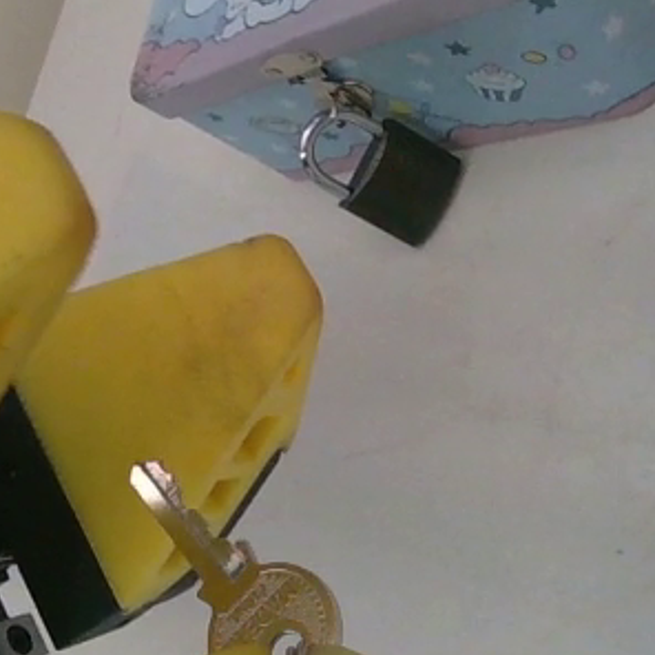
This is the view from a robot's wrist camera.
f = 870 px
1. How much distance lies between the key @ <271, 600> and the small dark padlock @ <403, 184>, point to point? Reply in plain English.
Roughly 8.0 inches.
2. The small dark padlock, length end to end? Reply in plain English.
Estimated 2.1 inches.
3. depth from camera for the key @ <271, 600>
Reply in plain English.
3.8 inches from the camera.
4. I'm curious how wide the small dark padlock is. Reply in plain English.
Something like 1.2 inches.
